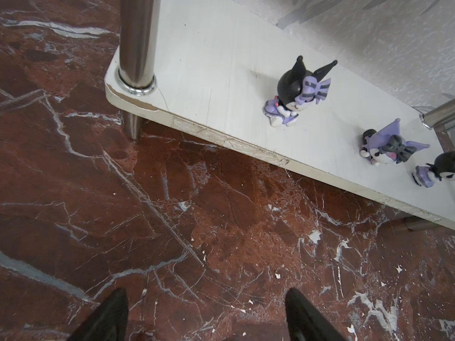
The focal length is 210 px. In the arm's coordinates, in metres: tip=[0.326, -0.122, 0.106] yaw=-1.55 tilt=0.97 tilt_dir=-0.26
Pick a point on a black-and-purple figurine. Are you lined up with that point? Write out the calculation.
Black-and-purple figurine: pixel (454, 165)
Spot straight below the gripper: (163, 297)
Offset right in the picture: about 0.301 m
Offset up in the picture: about 0.124 m
Picture right, in the arm's axes = (cos(yaw), sin(yaw)) = (cos(-1.55), sin(-1.55)) = (0.021, -1.000)
Picture up, in the arm's axes = (-sin(yaw), cos(yaw)) = (1.000, 0.021)
Move = offset right * picture right + offset up * picture up = 0.301 * (0.021, -1.000) + 0.124 * (1.000, 0.021) = (0.130, -0.298) m
Target = tip + move = (0.326, -0.122) + (0.130, -0.298) = (0.456, -0.420) m
Length of the move = sqrt(0.130^2 + (-0.298)^2) = 0.325 m
Lined up (within 0.02 m)? 0.325 >= 0.02, so no
